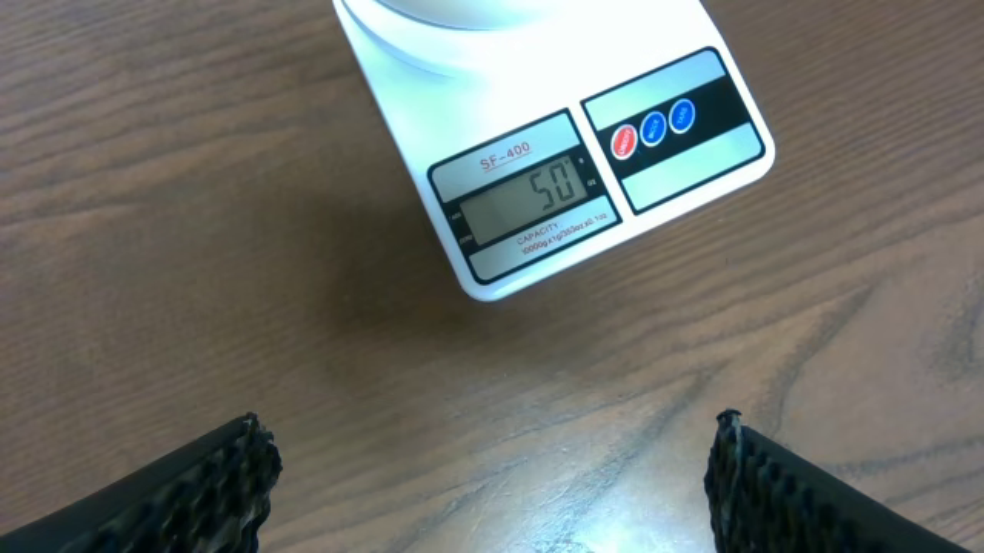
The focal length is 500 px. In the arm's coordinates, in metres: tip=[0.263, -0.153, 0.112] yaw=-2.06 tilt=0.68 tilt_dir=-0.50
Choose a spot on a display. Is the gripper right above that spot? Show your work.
Display: at (545, 189)
Where the gripper would land: (492, 419)
Error right in the image ≈ 0.021 m
Error up in the image ≈ 0.095 m
Image right, in the arm's axes = (cos(yaw), sin(yaw)) = (cos(-2.06), sin(-2.06)) = (-0.470, -0.883)
Image up, in the arm's axes = (-sin(yaw), cos(yaw)) = (0.883, -0.470)
Move = error right × image right + error up × image up = 0.021 × (-0.470, -0.883) + 0.095 × (0.883, -0.470) = (0.074, -0.063) m
New position = tip + move = (0.263, -0.153) + (0.074, -0.063) = (0.337, -0.216) m
Distance to move = √(0.074² + (-0.063)²) = 0.097 m
Lined up (within 0.02 m)? 0.097 ≥ 0.02, so no
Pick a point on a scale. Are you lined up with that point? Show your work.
Scale: at (569, 108)
Where the gripper would land: (492, 419)
Error right in the image ≈ 0.032 m
Error up in the image ≈ 0.131 m
Image right, in the arm's axes = (cos(yaw), sin(yaw)) = (cos(-2.06), sin(-2.06)) = (-0.470, -0.883)
Image up, in the arm's axes = (-sin(yaw), cos(yaw)) = (0.883, -0.470)
Move = error right × image right + error up × image up = 0.032 × (-0.470, -0.883) + 0.131 × (0.883, -0.470) = (0.101, -0.090) m
New position = tip + move = (0.263, -0.153) + (0.101, -0.090) = (0.364, -0.243) m
Distance to move = √(0.101² + (-0.090)²) = 0.135 m
Lined up (within 0.02 m)? 0.135 ≥ 0.02, so no
